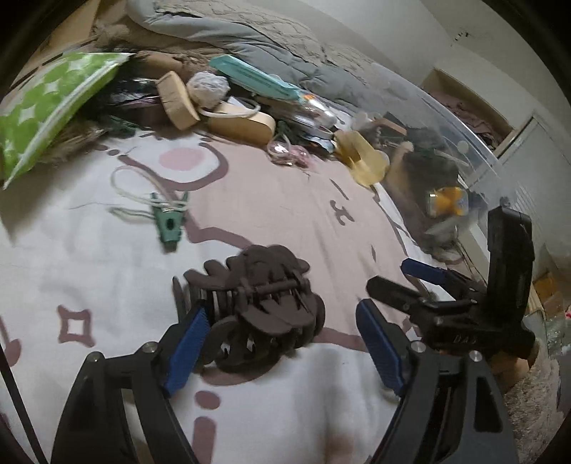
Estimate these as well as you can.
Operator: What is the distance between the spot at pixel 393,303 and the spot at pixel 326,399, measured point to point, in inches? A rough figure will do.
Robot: 3 in
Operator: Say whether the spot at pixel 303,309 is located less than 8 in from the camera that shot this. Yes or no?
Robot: yes
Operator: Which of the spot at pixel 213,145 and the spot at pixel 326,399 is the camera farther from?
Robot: the spot at pixel 213,145
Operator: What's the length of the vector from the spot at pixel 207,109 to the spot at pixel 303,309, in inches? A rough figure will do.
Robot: 10 in
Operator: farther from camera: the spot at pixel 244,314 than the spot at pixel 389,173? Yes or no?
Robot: no
